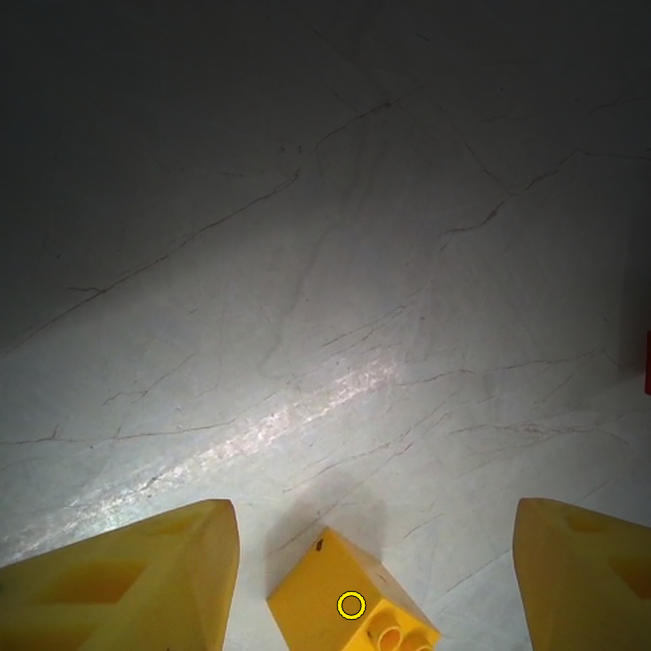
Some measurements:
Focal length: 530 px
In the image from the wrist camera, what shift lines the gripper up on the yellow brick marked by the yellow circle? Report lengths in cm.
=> left by 0.6, then down by 6.8
